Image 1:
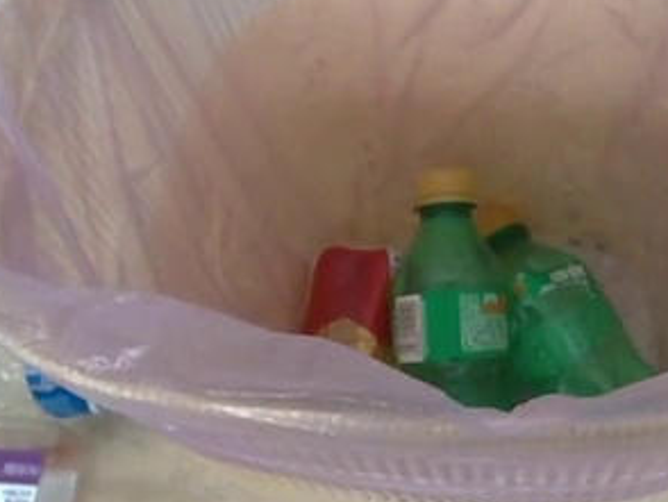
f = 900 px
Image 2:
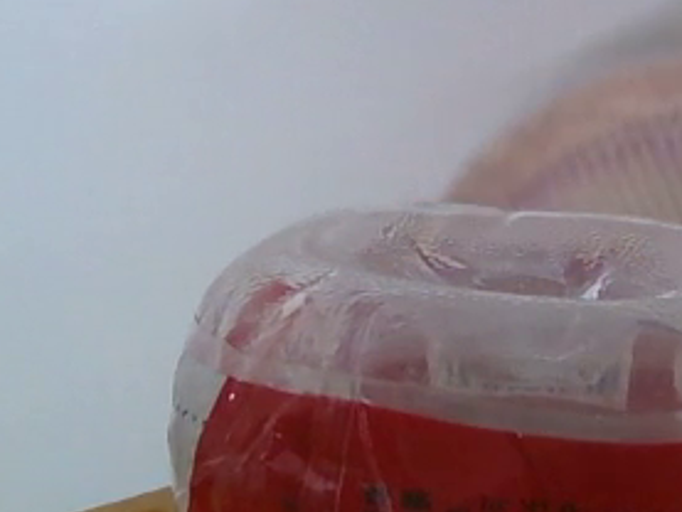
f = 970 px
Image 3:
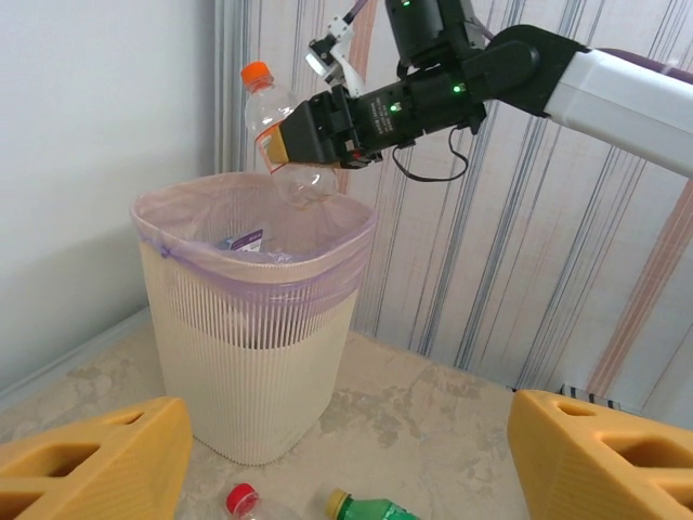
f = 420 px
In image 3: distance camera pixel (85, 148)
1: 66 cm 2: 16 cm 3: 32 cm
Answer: 1: 66 cm
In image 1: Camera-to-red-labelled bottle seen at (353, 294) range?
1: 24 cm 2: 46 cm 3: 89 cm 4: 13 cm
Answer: 2: 46 cm
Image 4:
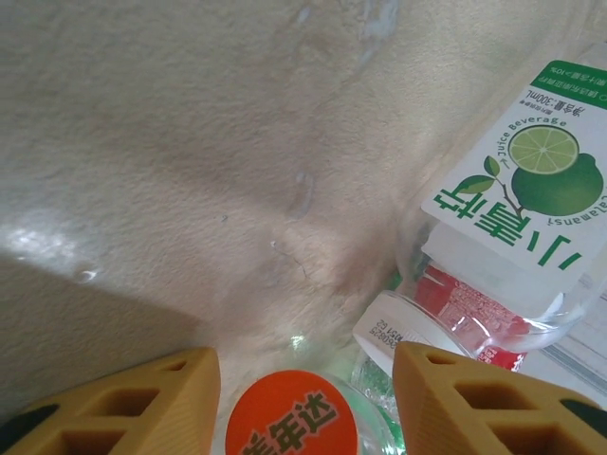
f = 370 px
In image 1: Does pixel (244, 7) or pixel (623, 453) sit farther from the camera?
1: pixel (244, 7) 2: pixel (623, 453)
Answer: 1: pixel (244, 7)
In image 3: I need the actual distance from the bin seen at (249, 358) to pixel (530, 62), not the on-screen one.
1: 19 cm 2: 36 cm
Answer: 2: 36 cm
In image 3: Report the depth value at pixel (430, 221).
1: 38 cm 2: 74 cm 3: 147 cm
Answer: 2: 74 cm
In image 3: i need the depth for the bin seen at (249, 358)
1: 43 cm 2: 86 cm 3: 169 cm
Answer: 1: 43 cm
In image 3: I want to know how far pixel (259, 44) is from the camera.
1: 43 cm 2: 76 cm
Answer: 2: 76 cm
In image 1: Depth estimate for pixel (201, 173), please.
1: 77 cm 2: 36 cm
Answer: 2: 36 cm
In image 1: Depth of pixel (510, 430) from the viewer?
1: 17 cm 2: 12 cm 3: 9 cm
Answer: 1: 17 cm
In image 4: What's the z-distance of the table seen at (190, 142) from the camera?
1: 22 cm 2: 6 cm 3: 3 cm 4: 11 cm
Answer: 2: 6 cm
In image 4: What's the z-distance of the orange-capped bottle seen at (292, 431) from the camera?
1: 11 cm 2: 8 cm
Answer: 2: 8 cm
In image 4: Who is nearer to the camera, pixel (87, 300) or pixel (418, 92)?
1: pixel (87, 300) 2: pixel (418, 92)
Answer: 1: pixel (87, 300)
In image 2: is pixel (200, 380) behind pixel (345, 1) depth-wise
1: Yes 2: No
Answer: 2: No
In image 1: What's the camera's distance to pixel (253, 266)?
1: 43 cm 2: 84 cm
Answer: 1: 43 cm
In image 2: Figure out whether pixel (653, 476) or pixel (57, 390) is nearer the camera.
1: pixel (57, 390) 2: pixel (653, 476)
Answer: 2: pixel (653, 476)
